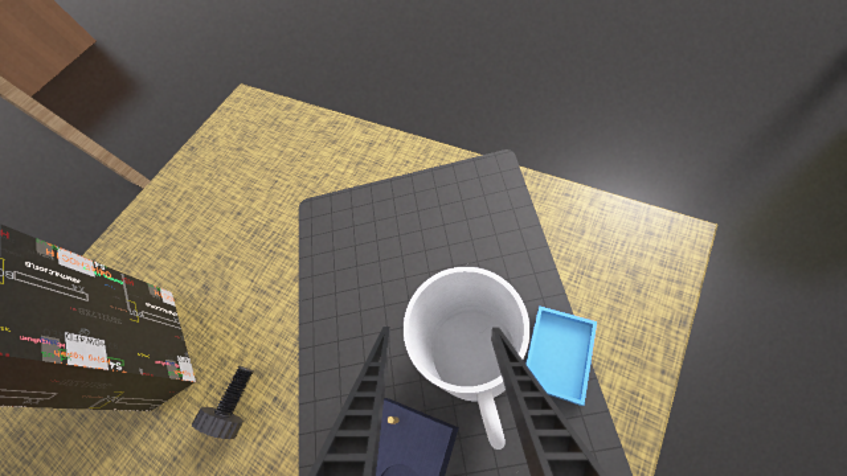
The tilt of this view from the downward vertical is 29°.
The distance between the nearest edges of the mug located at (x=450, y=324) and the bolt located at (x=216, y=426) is 6.4 inches.
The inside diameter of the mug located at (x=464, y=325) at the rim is 2.9 inches.
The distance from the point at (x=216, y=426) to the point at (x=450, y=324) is 8.5 inches.
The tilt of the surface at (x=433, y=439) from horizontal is 0°.
